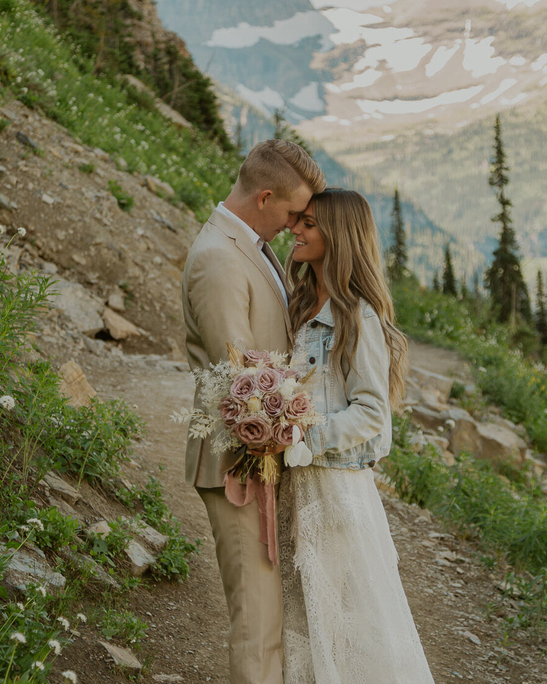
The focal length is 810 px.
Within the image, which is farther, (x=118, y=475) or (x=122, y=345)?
(x=122, y=345)

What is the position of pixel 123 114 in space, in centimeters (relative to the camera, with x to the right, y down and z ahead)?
(-342, -519, 1901)

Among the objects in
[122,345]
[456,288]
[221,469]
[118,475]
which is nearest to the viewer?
[221,469]

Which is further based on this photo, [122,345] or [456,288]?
[456,288]

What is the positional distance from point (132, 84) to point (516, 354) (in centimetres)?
1353

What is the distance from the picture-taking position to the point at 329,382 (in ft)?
13.1

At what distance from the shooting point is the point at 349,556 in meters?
3.87

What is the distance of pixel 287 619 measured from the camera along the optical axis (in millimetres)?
3951

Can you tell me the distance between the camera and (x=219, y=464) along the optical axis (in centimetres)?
371

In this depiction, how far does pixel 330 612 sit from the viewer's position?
382 cm

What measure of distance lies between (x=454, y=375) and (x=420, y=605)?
10.8 metres

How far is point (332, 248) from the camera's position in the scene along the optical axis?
4.00 metres

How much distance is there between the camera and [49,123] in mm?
14645

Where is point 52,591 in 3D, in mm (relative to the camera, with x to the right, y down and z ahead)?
(-1205, 1361, 4394)

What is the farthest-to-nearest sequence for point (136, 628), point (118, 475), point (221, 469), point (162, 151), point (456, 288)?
point (456, 288)
point (162, 151)
point (118, 475)
point (136, 628)
point (221, 469)

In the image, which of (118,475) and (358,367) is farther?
(118,475)

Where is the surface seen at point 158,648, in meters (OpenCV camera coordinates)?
(-0.73, 1.94, 5.07)

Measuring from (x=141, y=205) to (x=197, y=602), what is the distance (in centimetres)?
1016

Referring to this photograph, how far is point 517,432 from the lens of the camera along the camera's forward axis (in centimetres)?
1504

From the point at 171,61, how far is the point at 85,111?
54.3ft

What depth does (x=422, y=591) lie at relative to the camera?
7.16m

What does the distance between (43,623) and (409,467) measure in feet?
20.2

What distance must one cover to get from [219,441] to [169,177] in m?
14.4
